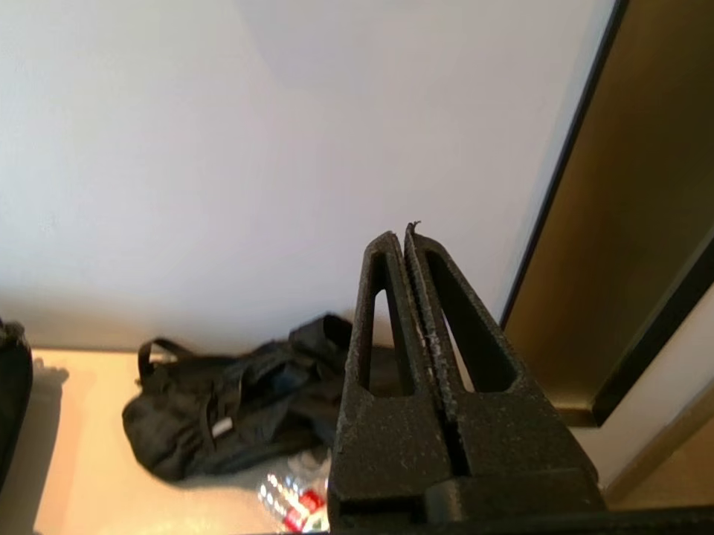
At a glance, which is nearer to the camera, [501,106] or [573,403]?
[501,106]

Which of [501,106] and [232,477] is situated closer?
[501,106]

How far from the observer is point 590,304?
0.81 meters

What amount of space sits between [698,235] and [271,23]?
0.65 m

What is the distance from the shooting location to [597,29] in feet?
1.64

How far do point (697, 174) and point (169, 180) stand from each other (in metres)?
0.69

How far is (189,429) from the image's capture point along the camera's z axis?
0.69 metres

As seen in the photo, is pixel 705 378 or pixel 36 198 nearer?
pixel 36 198

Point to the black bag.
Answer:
[247,400]

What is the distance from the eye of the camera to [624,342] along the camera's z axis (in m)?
0.89

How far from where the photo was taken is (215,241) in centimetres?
71.0

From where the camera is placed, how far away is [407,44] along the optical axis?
0.51 metres

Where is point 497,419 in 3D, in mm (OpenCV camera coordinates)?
(22, 24, 76)

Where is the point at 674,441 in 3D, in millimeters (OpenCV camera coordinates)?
(724, 399, 1105)

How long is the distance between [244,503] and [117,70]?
61.8 centimetres

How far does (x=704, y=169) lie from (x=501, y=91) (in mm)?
299

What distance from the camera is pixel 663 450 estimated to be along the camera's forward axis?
1.14 meters

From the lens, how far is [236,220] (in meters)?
0.68
